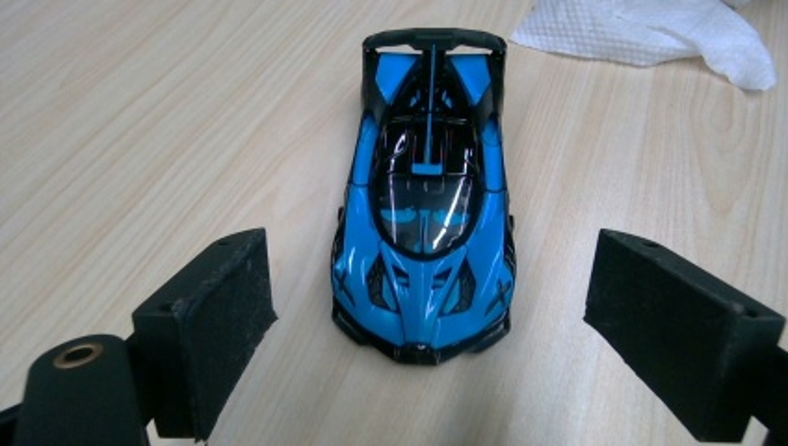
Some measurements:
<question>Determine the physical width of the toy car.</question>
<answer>6.2 cm</answer>
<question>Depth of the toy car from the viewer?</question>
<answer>14.6 cm</answer>
